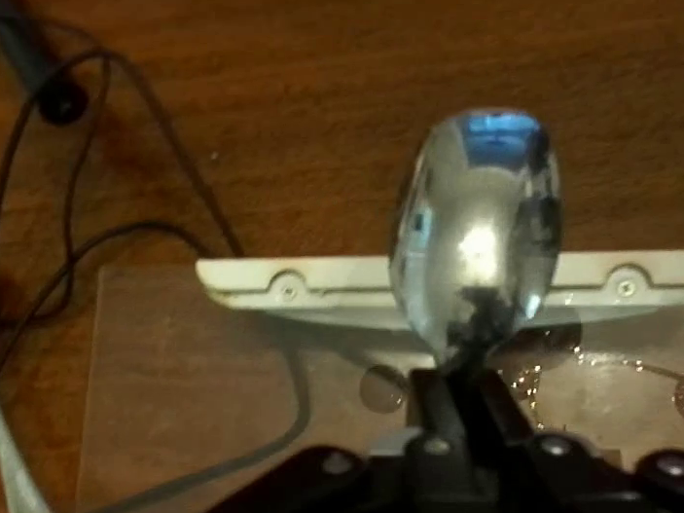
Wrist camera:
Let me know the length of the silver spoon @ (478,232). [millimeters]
58 millimeters

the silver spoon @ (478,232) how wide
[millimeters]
36 millimeters

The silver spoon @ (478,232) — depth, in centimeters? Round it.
15 centimeters

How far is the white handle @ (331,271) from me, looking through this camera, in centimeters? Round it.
27 centimeters

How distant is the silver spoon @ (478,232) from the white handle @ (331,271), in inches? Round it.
5 inches

